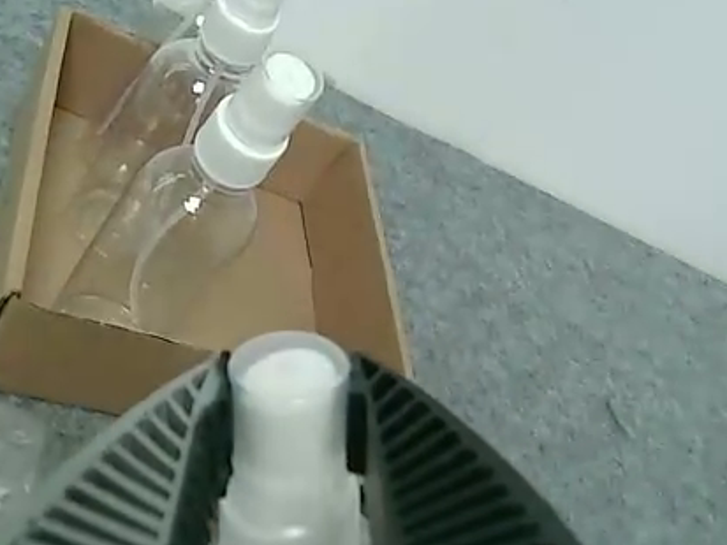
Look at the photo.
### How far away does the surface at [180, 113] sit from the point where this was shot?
Approx. 12 in.

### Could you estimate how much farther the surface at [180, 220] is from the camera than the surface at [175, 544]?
Approx. 6 in.

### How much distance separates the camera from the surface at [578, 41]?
Approx. 22 in.

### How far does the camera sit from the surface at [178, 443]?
Approx. 4 in.

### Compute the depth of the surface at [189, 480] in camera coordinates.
Approx. 4 in.

